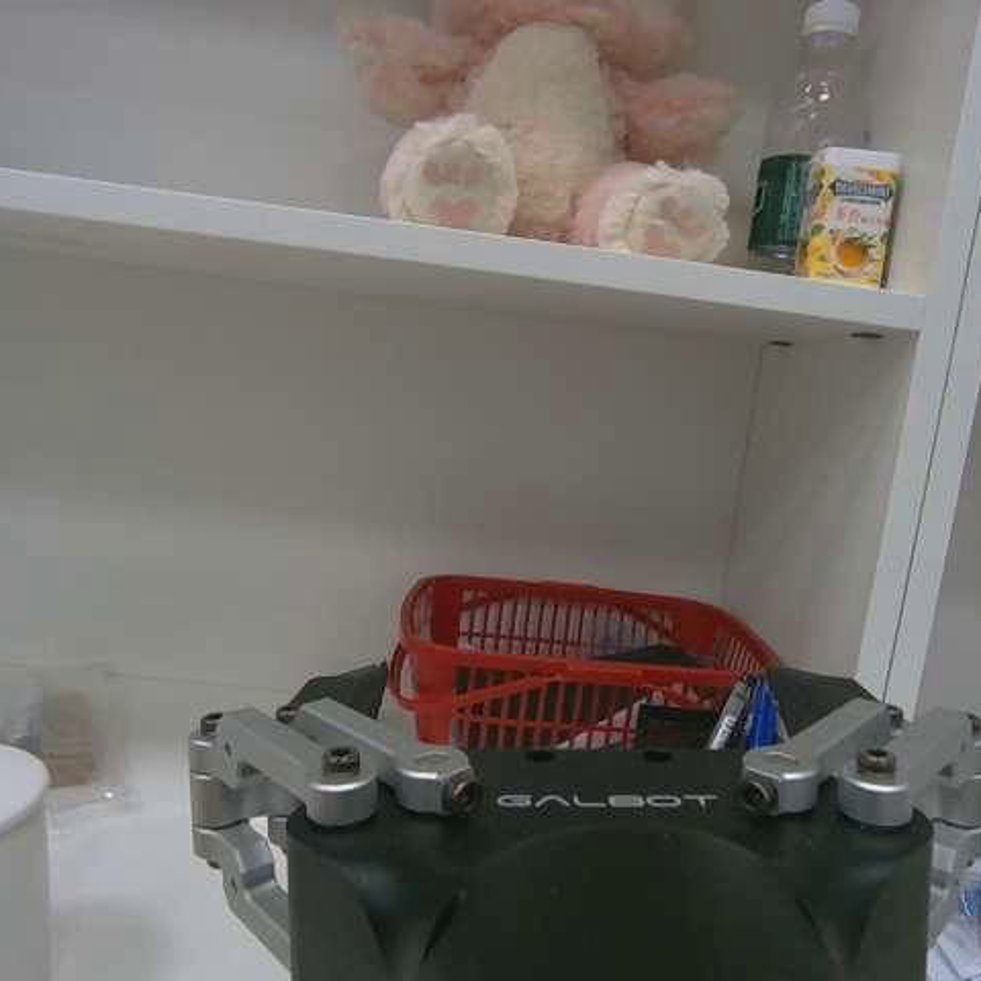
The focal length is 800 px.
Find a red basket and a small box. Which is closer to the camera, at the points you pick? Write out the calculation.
Red basket: pixel (493, 679), depth ~ 48.3 cm
Small box: pixel (851, 182), depth ~ 43.8 cm
Compare the depths: 43.8 < 48.3
Closer to the camera: small box
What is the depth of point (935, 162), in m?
0.412
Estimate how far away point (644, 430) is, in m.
0.650
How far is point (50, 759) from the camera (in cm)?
48.7
